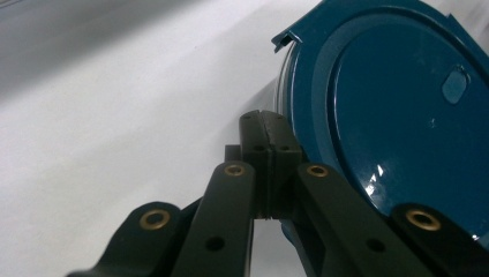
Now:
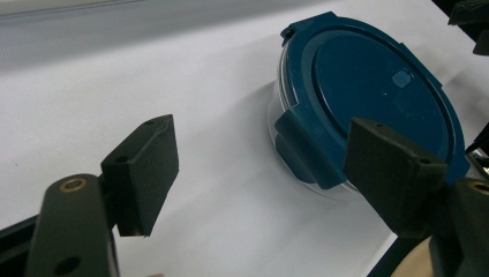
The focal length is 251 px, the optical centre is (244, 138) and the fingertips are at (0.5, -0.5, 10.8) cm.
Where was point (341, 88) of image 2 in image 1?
[372, 129]
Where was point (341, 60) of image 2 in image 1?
[370, 76]
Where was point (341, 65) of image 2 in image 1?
[370, 85]
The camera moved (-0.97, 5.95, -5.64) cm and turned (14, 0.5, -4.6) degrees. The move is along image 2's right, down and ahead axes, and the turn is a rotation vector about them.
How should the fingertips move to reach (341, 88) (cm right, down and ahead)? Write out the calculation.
In image 1: (372, 129)
Lens distortion: small
With the camera's turn undone = (372, 129) rotated by (-14, -0.5, 4.6) degrees = (370, 202)
Shift in y = 202 - 88 = 114 px
Pixels from centre = 202 - 138 = 64 px
Depth = (focal length * move down - pixels from centre * move ahead) / shift = (251 * 5.95 - 64 * (-5.64)) / 114 = (1493.45 - (-360.96)) / 114 = 1854.41 / 114 = 16.3 cm
Right of the camera = (x - centre x) * depth / focal length = (341 - 244) * 16.3 / 251 = 6.3 cm
Down from the camera = (y - centre y) * depth / focal length = (88 - 138) * 16.3 / 251 = -3.2 cm
Offset = (right, down, depth) - fingertips = (6.3, -3.2, 16.3) - (0.5, -0.5, 10.8) = (5.8, -2.7, 5.5) cm
If I closed now, would that point be between the fingertips? no
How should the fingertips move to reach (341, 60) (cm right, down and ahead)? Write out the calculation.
In image 1: (370, 76)
Lens distortion: small
With the camera's turn undone = (370, 76) rotated by (-14, -0.5, 4.6) degrees = (366, 148)
Shift in y = 148 - 60 = 88 px
Pixels from centre = 148 - 138 = 10 px
Depth = (focal length * move down - pixels from centre * move ahead) / shift = (251 * 5.95 - 10 * (-5.64)) / 88 = (1493.45 - (-56.4)) / 88 = 1549.85 / 88 = 17.6 cm
Right of the camera = (x - centre x) * depth / focal length = (341 - 244) * 17.6 / 251 = 6.8 cm
Down from the camera = (y - centre y) * depth / focal length = (60 - 138) * 17.6 / 251 = -5.5 cm
Offset = (right, down, depth) - fingertips = (6.8, -5.5, 17.6) - (0.5, -0.5, 10.8) = (6.3, -5.0, 6.8) cm
If I closed now, would that point be between the fingertips? no
